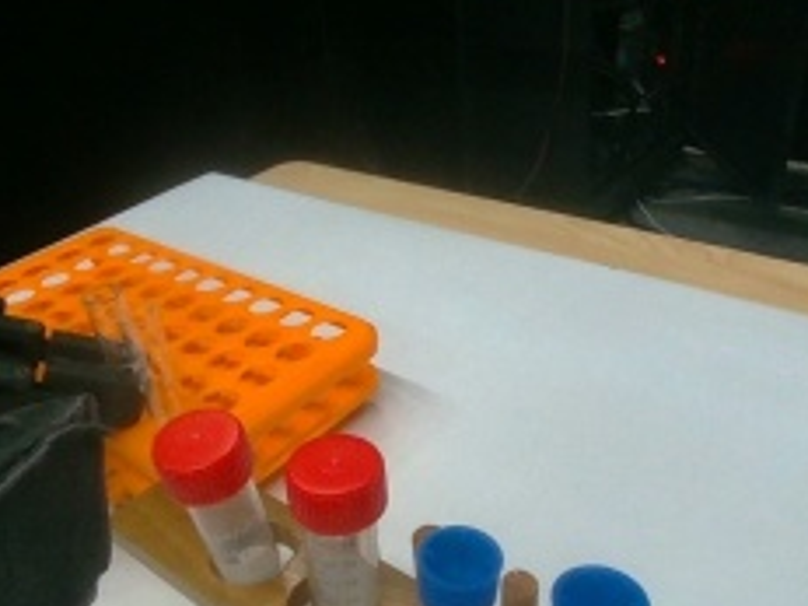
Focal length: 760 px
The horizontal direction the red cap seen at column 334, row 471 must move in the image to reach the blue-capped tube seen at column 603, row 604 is right.
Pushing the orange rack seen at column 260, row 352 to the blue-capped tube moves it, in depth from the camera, closer
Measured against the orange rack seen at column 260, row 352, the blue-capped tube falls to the right in the image.
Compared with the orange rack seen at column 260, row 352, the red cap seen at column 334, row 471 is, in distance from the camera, closer.
